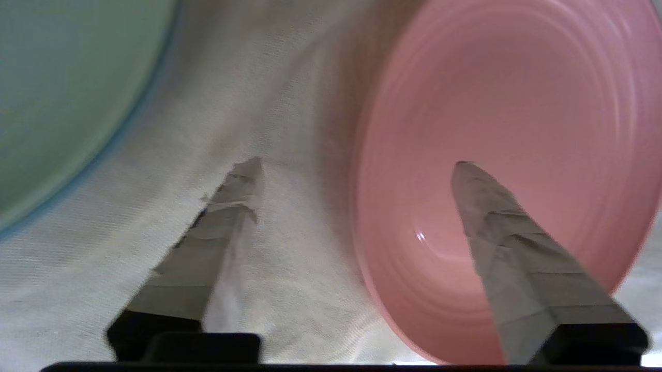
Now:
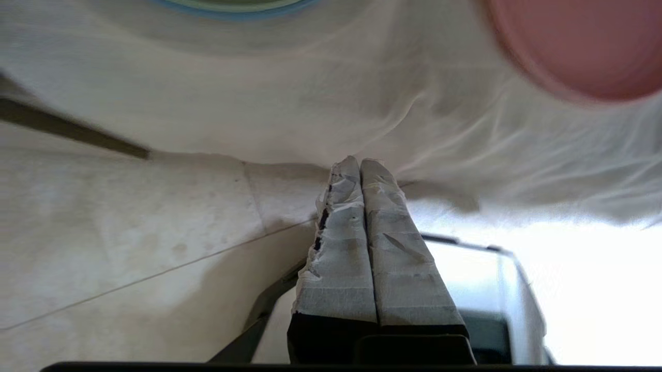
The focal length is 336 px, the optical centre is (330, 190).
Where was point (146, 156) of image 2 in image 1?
out of view
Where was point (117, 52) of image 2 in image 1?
out of view
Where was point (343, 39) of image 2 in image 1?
[59, 287]
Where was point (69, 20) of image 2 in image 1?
out of view
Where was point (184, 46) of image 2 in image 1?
out of view
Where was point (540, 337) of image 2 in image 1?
out of view
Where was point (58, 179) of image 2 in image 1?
out of view
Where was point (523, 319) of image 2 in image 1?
out of view
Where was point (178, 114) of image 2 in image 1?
out of view
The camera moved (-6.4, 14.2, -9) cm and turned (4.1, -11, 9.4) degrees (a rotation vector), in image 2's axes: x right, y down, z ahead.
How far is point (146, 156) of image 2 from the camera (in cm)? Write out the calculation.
Same point in image 1: out of view, so can't triangulate
Depth by eye ≈ 54.9 cm
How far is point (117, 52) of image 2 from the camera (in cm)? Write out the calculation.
Same point in image 1: out of view, so can't triangulate
Depth by eye ≈ 17.2 cm
